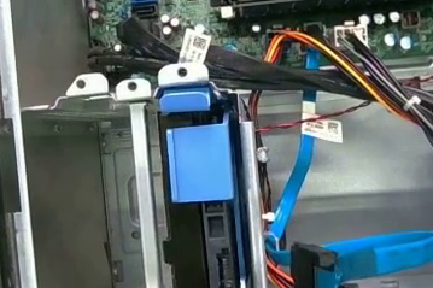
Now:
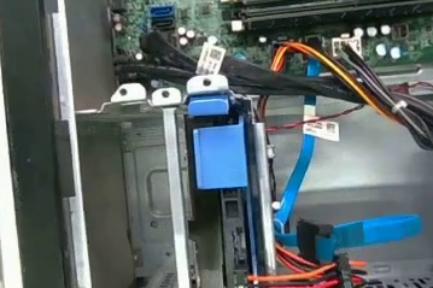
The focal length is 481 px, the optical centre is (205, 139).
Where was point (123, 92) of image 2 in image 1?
[81, 84]
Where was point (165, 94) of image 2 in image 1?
[132, 86]
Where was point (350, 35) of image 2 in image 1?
[355, 23]
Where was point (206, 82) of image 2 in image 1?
[182, 72]
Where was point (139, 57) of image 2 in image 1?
[117, 48]
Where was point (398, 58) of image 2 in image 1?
[409, 49]
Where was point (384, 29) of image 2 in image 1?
[392, 16]
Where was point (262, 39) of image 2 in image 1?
[255, 27]
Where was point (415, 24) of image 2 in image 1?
[428, 11]
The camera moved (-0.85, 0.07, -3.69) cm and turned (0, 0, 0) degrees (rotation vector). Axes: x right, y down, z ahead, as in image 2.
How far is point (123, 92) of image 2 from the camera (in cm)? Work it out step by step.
Same point in image 1: (81, 84)
Lens distortion: small
Corrected for the turn = (81, 84) rotated by (0, 0, 0) degrees = (81, 84)
Shift in x = 81 - 123 = -42 px
Pixels from centre = 81 - 205 = -124 px
Depth = (focal length × move right - pixels from centre × move ahead) / shift = (481 × (-0.85) - (-124) × (-3.69)) / (-42) = (-408.85 - 457.56) / (-42) = -866.41 / (-42) = 20.6 cm
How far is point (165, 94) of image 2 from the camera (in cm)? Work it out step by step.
Same point in image 1: (132, 86)
Lens distortion: small
Corrected for the turn = (132, 86) rotated by (0, 0, 0) degrees = (132, 86)
Shift in x = 132 - 165 = -33 px
Pixels from centre = 132 - 205 = -73 px
Depth = (focal length × move right - pixels from centre × move ahead) / shift = (481 × (-0.85) - (-73) × (-3.69)) / (-33) = (-408.85 - 269.37) / (-33) = -678.22 / (-33) = 20.6 cm
